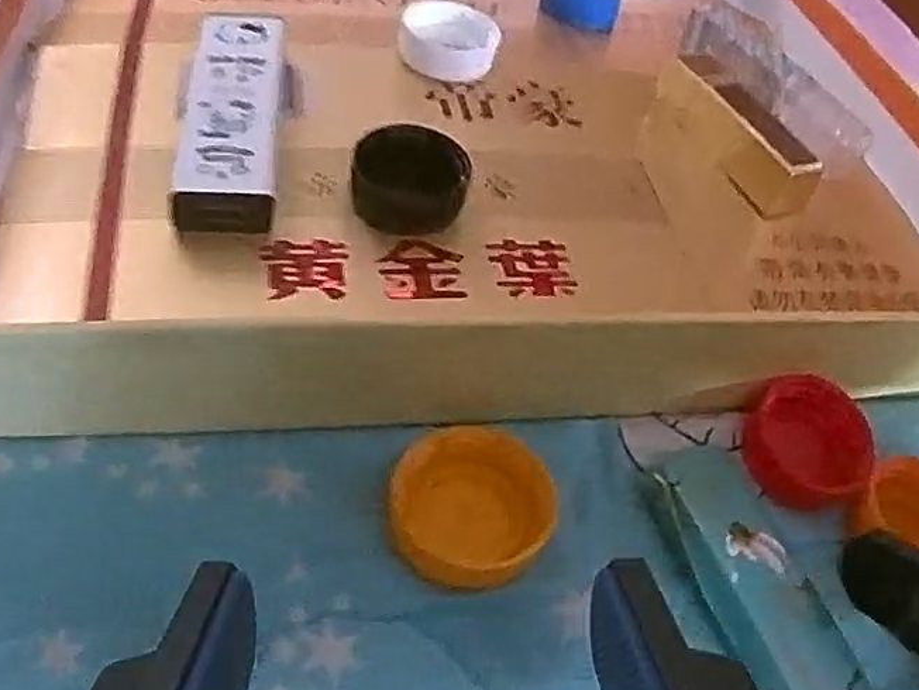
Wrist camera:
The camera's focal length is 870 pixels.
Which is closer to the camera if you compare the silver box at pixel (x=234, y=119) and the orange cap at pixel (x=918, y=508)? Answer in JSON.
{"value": "orange cap"}
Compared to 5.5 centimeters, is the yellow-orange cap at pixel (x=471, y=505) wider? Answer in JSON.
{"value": false}
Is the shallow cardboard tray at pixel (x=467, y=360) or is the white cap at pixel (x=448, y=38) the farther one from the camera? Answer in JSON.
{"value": "white cap"}
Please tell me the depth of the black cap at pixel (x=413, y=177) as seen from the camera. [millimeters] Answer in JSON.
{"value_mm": 211}
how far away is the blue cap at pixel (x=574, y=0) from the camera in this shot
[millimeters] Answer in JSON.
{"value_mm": 296}
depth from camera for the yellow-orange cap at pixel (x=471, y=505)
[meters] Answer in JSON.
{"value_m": 0.157}
